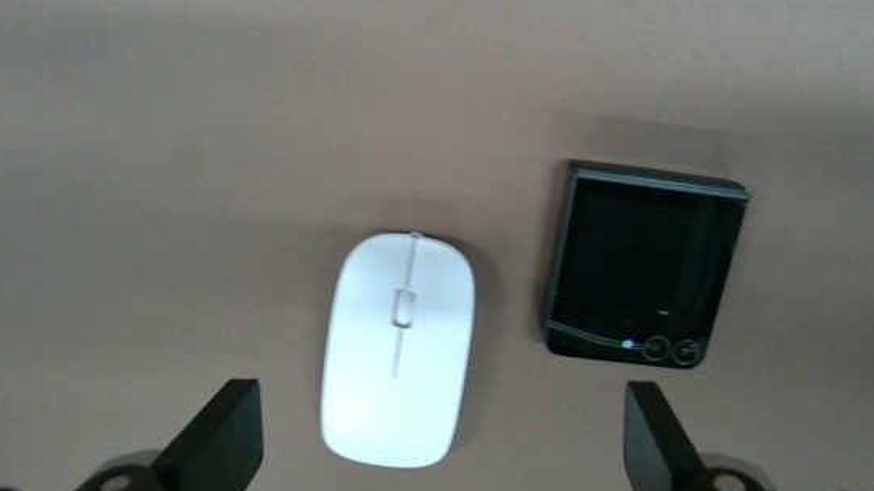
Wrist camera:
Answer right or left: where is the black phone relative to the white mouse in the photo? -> Right.
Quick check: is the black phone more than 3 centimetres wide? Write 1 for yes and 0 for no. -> 1
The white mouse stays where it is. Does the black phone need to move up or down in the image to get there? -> Down.
